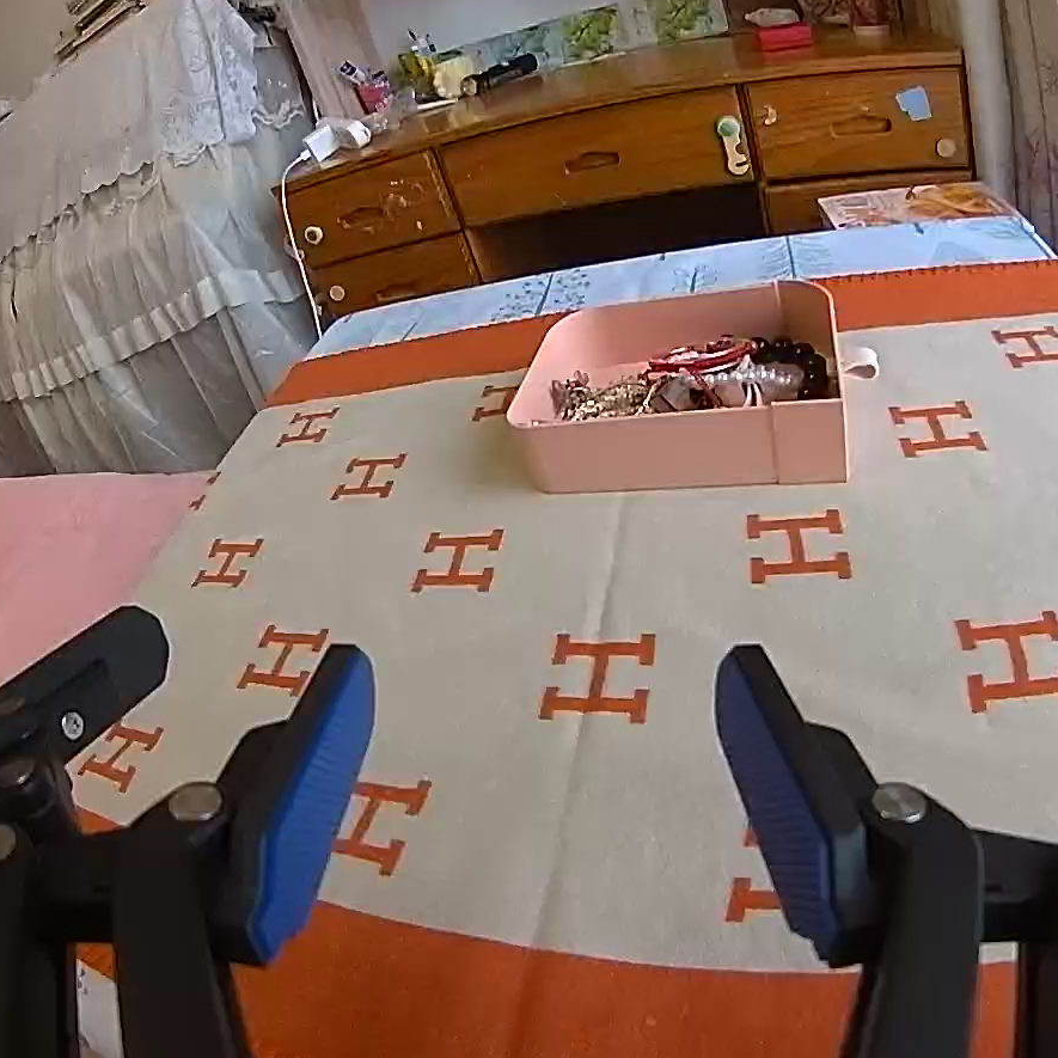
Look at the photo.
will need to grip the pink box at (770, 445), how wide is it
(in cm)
Approximately 19 cm.
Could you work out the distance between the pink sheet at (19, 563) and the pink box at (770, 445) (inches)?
Approximately 38 in.
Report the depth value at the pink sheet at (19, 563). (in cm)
Approximately 82 cm.
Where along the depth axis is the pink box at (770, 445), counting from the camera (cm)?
Approximately 34 cm.
